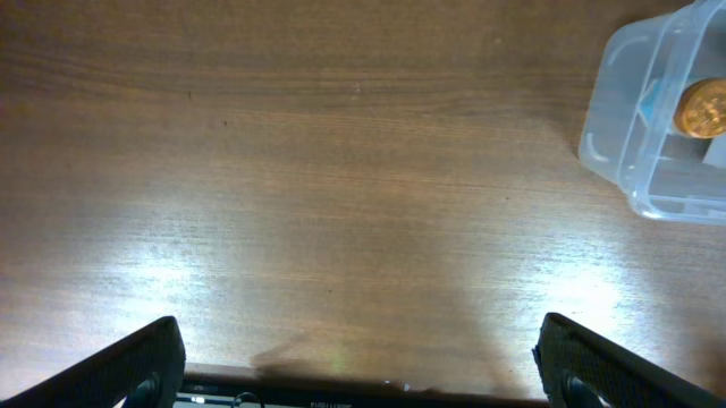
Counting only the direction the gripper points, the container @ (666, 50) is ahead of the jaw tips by 16.4 cm.
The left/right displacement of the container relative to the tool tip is 17.9 cm to the right.
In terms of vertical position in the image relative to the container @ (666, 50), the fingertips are further down.
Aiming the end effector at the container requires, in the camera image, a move up.
